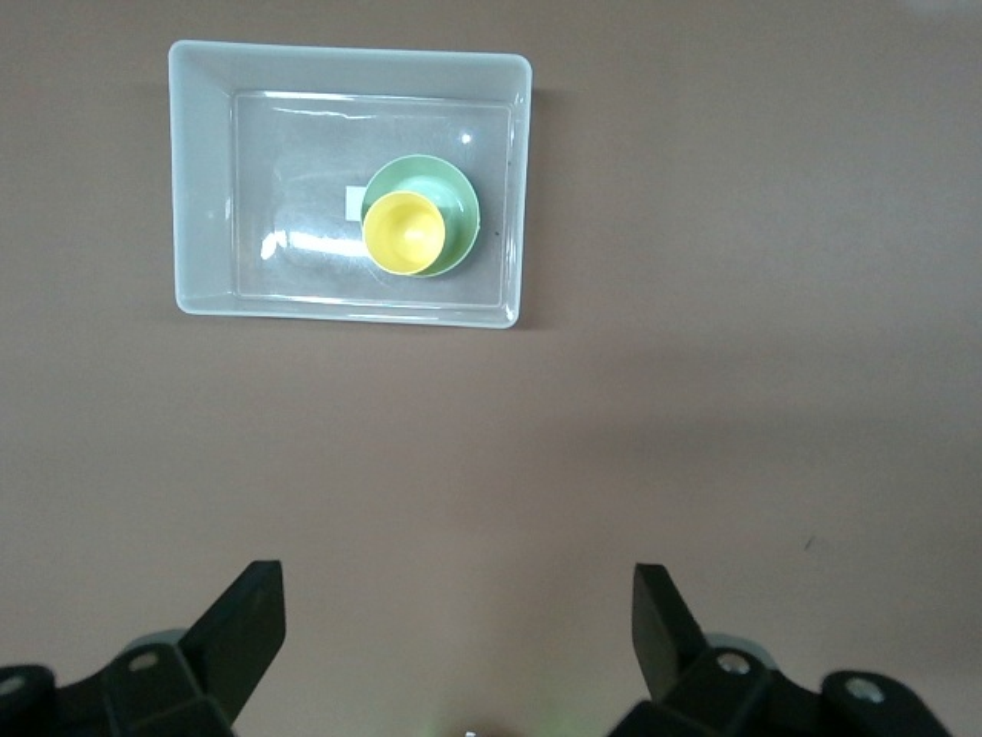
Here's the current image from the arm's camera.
Q1. How far into the scene is the yellow cup, counting from the camera in millimetres? Roughly is fine.
A1. 567 mm.

Q2. Does the yellow cup fit in 100 mm of space side to side?
A2. Yes.

